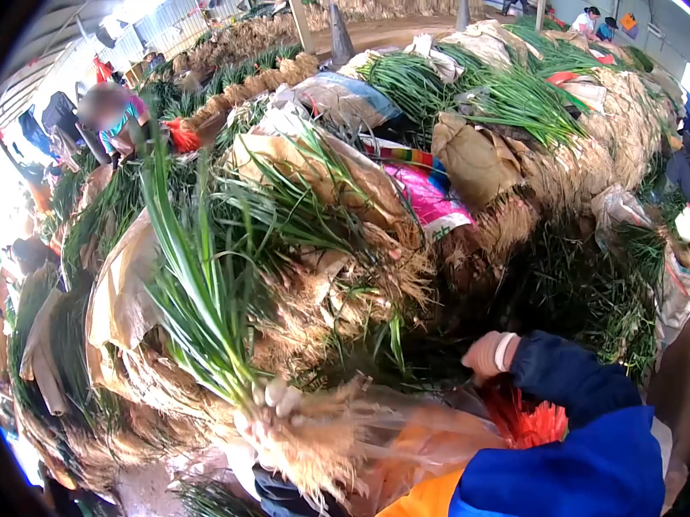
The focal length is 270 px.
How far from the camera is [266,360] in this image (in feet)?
1.84

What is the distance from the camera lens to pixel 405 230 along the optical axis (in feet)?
1.57

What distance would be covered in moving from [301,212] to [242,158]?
33.7 cm

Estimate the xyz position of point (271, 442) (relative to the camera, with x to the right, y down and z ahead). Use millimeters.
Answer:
(-85, 202, 232)

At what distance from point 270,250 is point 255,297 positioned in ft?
0.34

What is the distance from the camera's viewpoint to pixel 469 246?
0.64m

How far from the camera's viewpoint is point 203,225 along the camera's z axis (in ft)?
1.17

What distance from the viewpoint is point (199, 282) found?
0.23 m

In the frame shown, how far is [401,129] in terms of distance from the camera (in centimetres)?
80.3

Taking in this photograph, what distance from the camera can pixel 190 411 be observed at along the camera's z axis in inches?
18.24

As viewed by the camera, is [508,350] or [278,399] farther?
[508,350]

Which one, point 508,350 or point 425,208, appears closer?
point 508,350

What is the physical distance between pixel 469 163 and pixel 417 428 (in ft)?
2.14

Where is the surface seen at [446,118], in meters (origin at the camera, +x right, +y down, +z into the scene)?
(0.294, -0.420, 0.666)

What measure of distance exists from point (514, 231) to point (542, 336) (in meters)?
0.40

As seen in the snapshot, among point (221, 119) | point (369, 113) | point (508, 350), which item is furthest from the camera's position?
point (221, 119)

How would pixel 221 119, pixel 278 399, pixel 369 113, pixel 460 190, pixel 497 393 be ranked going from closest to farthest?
pixel 278 399
pixel 497 393
pixel 460 190
pixel 369 113
pixel 221 119

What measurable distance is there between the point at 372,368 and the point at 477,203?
49.6 cm

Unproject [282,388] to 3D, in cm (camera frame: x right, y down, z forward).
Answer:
(-7.5, 15.0, 27.4)

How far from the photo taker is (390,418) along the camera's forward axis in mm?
393

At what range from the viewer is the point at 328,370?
1.914ft

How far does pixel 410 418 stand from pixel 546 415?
0.914ft
